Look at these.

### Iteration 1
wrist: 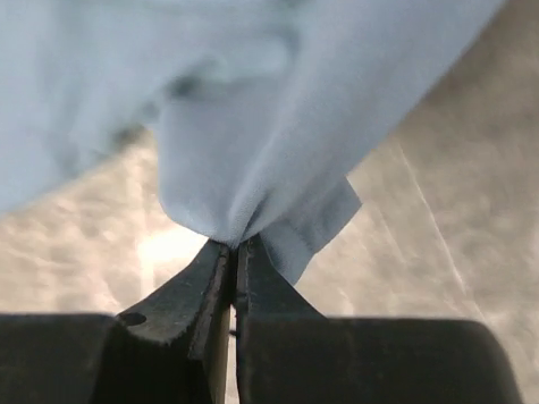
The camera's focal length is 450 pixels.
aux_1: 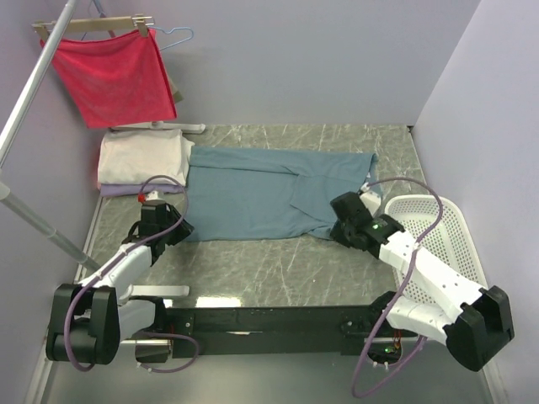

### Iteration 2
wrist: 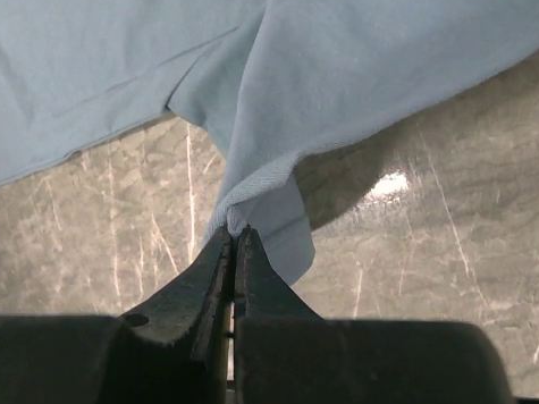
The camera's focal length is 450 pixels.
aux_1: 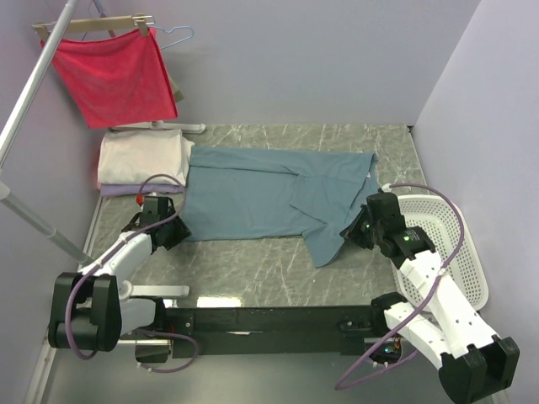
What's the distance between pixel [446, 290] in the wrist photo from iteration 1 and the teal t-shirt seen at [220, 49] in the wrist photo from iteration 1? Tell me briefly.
~17.2 centimetres
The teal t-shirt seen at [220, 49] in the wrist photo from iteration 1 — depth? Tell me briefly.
That's 22.1 centimetres.
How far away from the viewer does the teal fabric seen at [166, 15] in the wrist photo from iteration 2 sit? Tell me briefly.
I'd estimate 27.7 centimetres.
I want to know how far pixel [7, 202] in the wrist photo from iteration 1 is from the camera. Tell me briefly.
It's about 28.9 centimetres away.
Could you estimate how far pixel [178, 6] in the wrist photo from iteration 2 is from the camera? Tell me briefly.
The camera is 27.1 centimetres from pixel [178, 6] in the wrist photo from iteration 2.
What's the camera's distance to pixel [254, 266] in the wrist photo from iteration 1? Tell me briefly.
Roughly 10.6 centimetres.
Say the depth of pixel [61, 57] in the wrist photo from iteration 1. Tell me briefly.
Maybe 24.3 centimetres.
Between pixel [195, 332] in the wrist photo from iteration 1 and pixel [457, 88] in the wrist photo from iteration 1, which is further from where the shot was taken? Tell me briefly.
Pixel [457, 88] in the wrist photo from iteration 1 is farther.
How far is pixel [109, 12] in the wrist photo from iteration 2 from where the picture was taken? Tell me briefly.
About 29.5 centimetres.
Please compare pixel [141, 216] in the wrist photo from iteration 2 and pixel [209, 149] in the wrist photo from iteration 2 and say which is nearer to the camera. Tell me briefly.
Pixel [209, 149] in the wrist photo from iteration 2 is closer.
